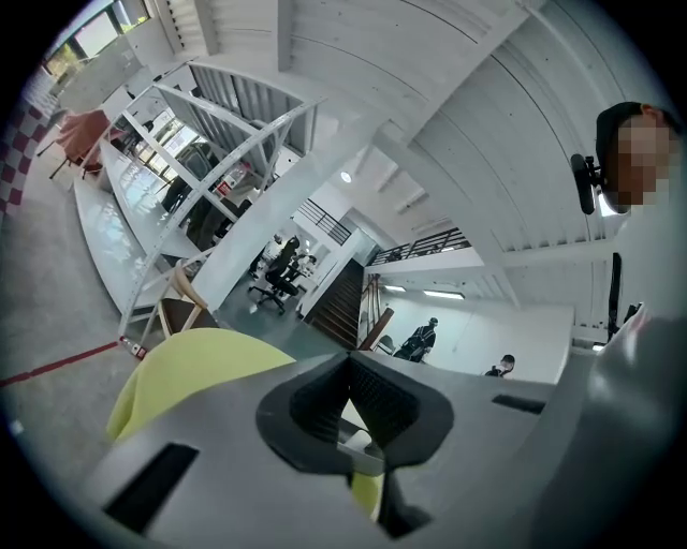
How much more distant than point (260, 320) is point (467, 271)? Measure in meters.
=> Approximately 0.63m.
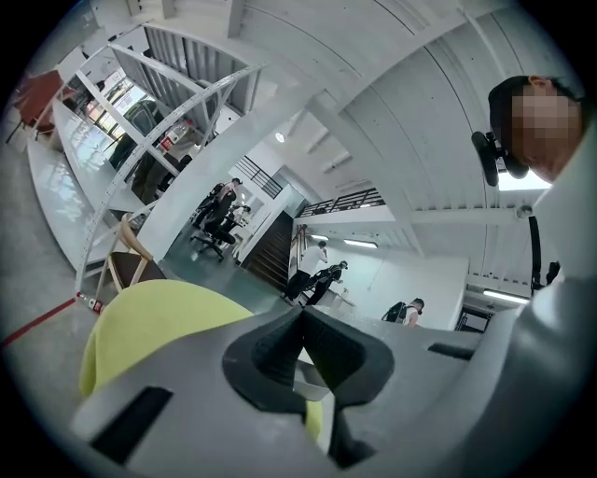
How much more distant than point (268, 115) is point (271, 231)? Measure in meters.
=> Approximately 2.29m.
